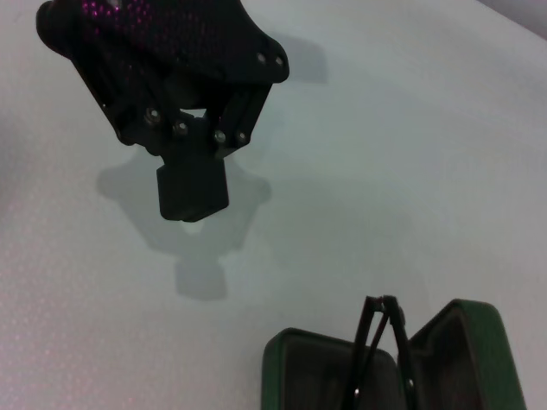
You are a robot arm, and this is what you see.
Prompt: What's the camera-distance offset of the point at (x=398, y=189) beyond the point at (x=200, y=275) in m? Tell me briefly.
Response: Roughly 0.108 meters.

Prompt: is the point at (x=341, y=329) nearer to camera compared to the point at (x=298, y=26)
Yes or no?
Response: yes

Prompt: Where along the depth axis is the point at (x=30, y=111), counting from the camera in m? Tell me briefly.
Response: Somewhere near 0.274 meters.

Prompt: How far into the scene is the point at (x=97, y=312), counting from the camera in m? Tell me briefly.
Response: 0.234 meters from the camera.

